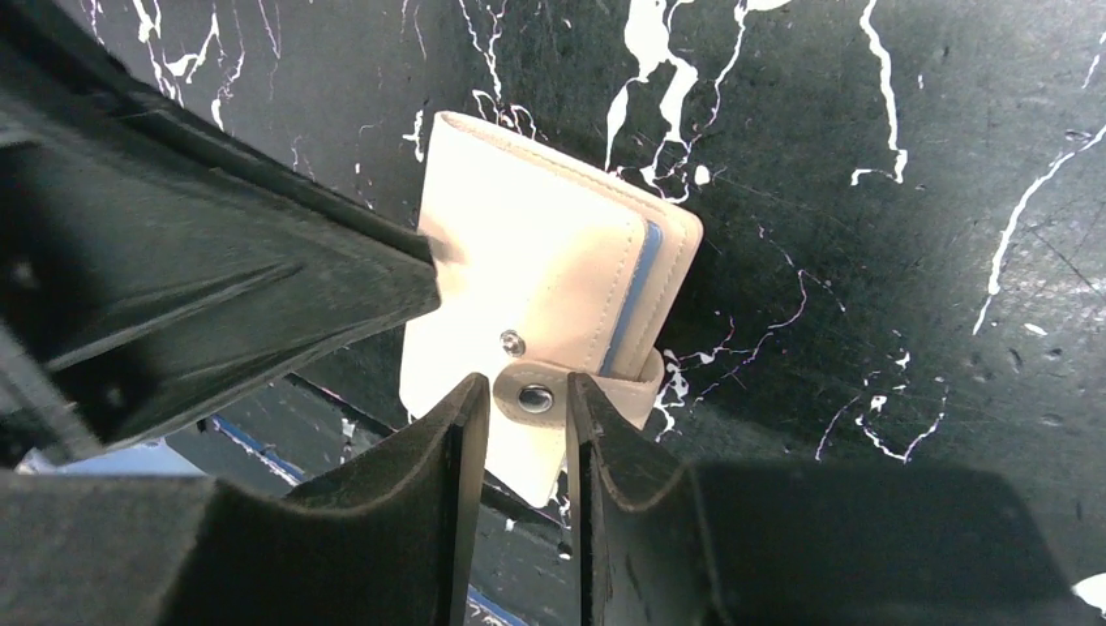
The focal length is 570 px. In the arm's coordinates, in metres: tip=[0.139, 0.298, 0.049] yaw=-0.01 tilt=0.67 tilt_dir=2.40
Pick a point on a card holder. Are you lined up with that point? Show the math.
Card holder: pixel (562, 248)
Going straight down, the gripper lands at: (539, 372)
Gap right in the image ≈ 0.004 m
Gap up in the image ≈ 0.035 m
Image right, in the arm's axes = (cos(yaw), sin(yaw)) = (cos(-0.01), sin(-0.01)) = (1.000, -0.010)
Image up, in the arm's axes = (-sin(yaw), cos(yaw)) = (0.010, 1.000)
Move = gap right × image right + gap up × image up = 0.004 × (1.000, -0.010) + 0.035 × (0.010, 1.000) = (0.004, 0.035) m
New position = tip + move = (0.139, 0.298) + (0.004, 0.035) = (0.143, 0.333) m
Distance to move = √(0.004² + 0.035²) = 0.035 m
Lined up (within 0.02 m)? 0.035 ≥ 0.02, so no
